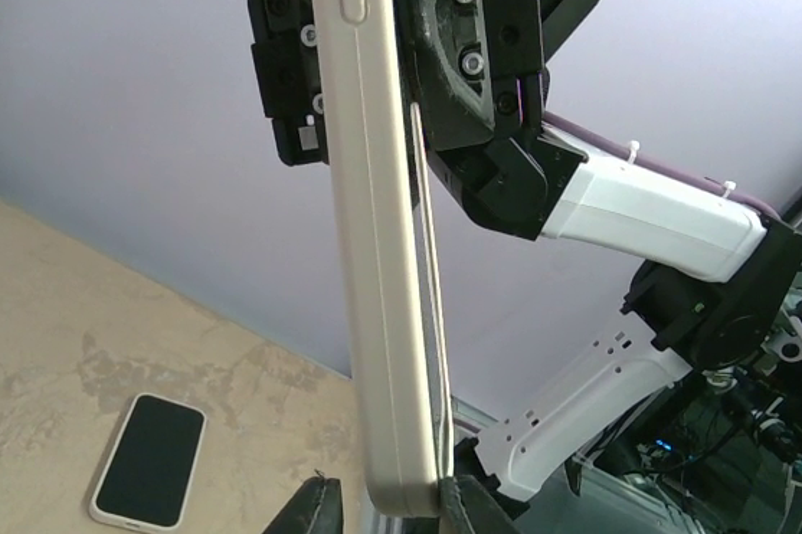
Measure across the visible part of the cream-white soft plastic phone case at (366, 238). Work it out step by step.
Actual size ≈ 1.2 cm
Opposite edges: (339, 241), (415, 233)
Apparent size = √((415 − 339)² + (241 − 233)²) = 76 px
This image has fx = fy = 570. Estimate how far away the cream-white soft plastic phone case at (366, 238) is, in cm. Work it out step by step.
Distance = focal length × actual size ÷ apparent size = 570 × 1.2 ÷ 76 = 9.0 cm
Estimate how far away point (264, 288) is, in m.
0.824
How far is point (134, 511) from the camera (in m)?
0.468
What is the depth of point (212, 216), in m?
0.782
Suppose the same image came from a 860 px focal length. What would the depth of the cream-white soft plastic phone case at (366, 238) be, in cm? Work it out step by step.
Distance = focal length × actual size ÷ apparent size = 860 × 1.2 ÷ 76 = 13.6 cm
